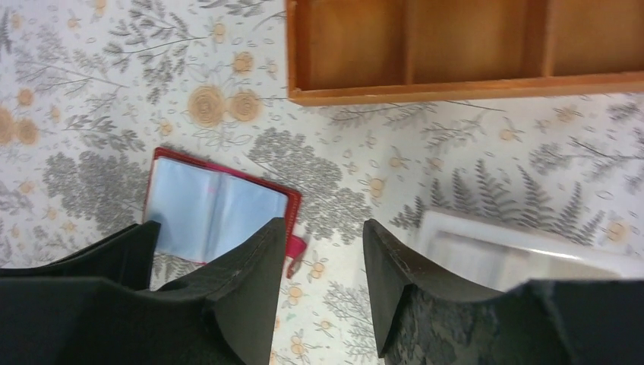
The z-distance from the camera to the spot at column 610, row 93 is 235 mm.
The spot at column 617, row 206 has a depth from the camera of 243 mm.
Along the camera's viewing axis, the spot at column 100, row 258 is 258 mm out.
